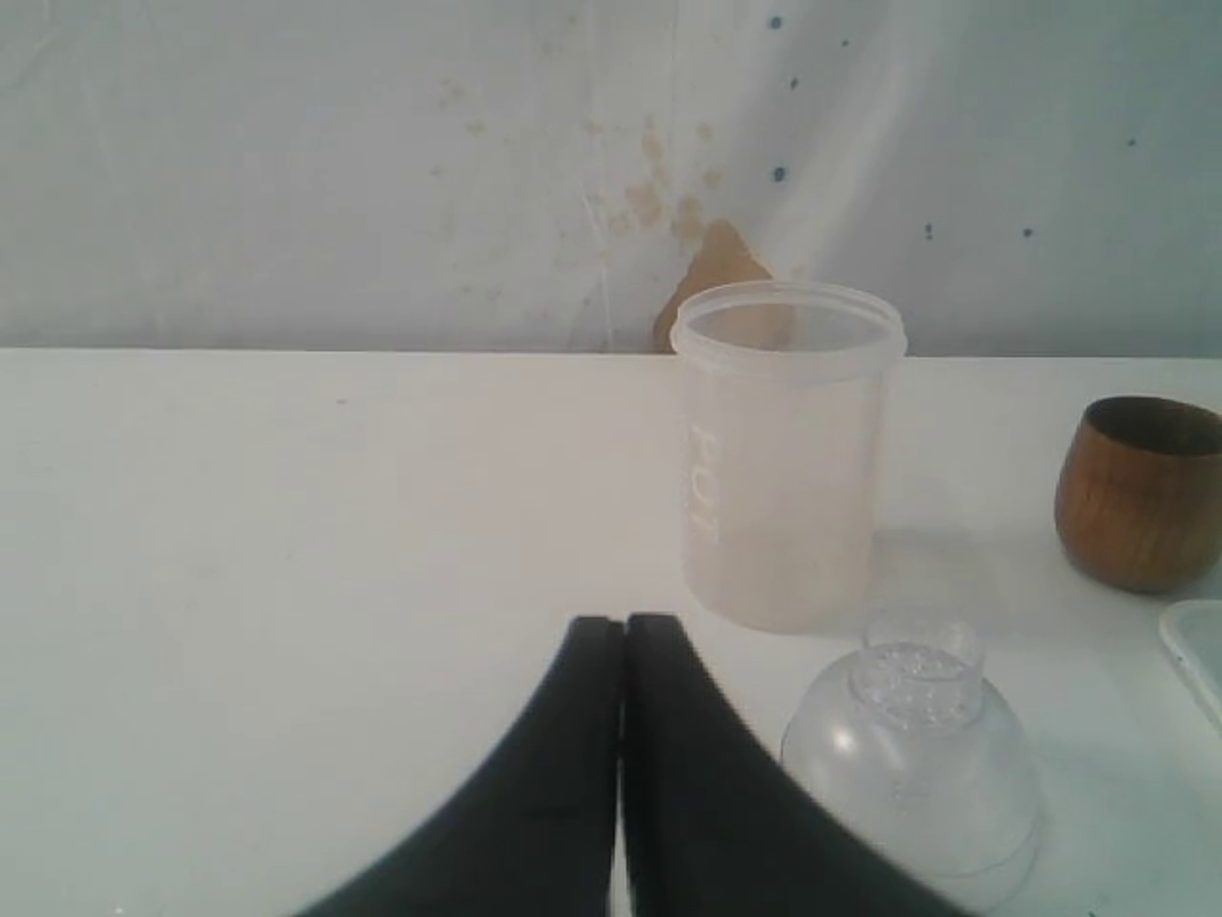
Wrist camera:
Do you know how wide the frosted unmarked cup at x=787, y=362 is?
=> Around 0.081 m across.
how long is the thing, the frosted unmarked cup at x=787, y=362
=> Somewhere around 0.154 m.
I'd like to know the distance between the brown cup at x=1138, y=491 and the frosted unmarked cup at x=787, y=362.
=> My estimate is 0.177 m.
How far does the camera sit from the brown cup at x=1138, y=491?
=> 0.407 m, roughly.
How far does the camera sit from the frosted unmarked cup at x=787, y=362?
=> Its depth is about 0.352 m.
